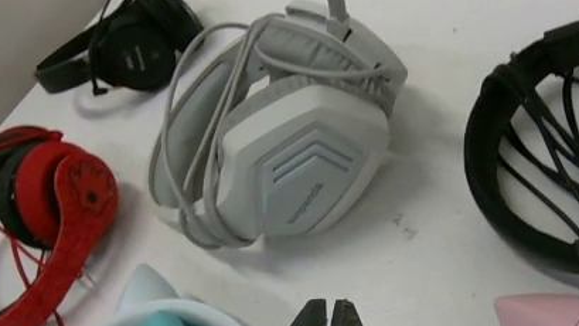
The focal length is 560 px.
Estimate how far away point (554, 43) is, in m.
0.335
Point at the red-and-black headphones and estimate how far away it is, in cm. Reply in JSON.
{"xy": [51, 193], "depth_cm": 41.7}
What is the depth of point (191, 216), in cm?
34.9
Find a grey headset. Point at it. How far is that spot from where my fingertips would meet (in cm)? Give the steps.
Where the fingertips would meet: at (330, 314), depth ≈ 14.9 cm
Grey headset: at (275, 162), depth ≈ 31.8 cm
Ahead = object depth − fingertip depth = 31.8 − 14.9 = 16.9 cm
Right of the fingertips ≈ -3.8 cm
Down from the fingertips ≈ -6.5 cm
Total distance = √(ahead² + right² + down²) = √(16.9² + (-3.8)² + (-6.5)²) = 18.5 cm
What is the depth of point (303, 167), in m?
0.320
